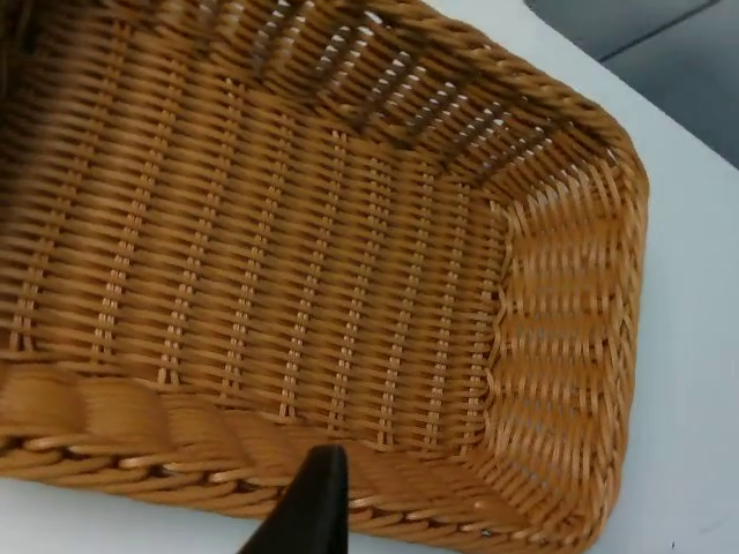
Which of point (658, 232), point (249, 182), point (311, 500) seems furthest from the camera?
point (658, 232)

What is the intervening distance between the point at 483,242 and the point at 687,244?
0.601ft

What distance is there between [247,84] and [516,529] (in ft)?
0.707

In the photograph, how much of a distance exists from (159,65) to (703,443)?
1.247ft

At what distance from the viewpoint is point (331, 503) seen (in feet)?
0.292

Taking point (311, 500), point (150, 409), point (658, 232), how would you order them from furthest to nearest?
point (658, 232)
point (150, 409)
point (311, 500)

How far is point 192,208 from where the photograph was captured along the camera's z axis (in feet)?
0.948

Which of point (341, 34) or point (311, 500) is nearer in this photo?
point (311, 500)

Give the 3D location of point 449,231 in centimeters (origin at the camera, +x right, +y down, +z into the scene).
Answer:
(3.8, -3.0, 35.6)

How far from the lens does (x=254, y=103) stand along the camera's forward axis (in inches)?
12.31

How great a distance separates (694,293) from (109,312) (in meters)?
0.367

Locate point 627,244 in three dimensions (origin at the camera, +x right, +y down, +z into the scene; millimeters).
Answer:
(114, -21, 319)

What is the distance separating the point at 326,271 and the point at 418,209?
0.064 meters

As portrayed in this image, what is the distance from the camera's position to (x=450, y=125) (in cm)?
33.4

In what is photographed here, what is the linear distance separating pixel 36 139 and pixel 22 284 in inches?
2.17

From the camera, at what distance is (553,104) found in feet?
1.026

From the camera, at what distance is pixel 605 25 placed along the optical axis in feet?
1.596

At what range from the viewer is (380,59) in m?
0.300

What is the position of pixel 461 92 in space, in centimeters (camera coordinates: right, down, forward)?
(3.9, -8.7, 31.2)

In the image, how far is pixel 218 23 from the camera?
0.290 metres

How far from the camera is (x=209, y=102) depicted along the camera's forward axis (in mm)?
302

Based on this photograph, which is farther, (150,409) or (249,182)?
(249,182)

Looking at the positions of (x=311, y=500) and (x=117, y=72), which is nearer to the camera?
(x=311, y=500)
